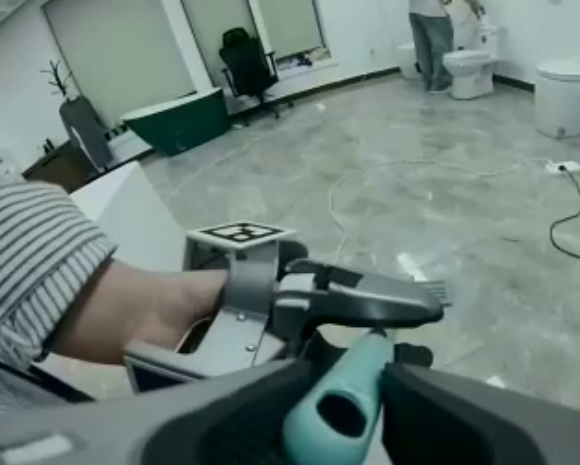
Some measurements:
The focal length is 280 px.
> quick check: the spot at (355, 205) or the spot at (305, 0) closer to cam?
The spot at (355, 205)
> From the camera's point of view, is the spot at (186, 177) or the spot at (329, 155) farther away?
The spot at (186, 177)
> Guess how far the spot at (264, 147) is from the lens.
8.7 ft
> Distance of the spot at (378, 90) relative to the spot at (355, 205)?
8.0 ft
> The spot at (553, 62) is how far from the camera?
4.0 ft
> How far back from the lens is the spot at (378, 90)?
10.3 ft
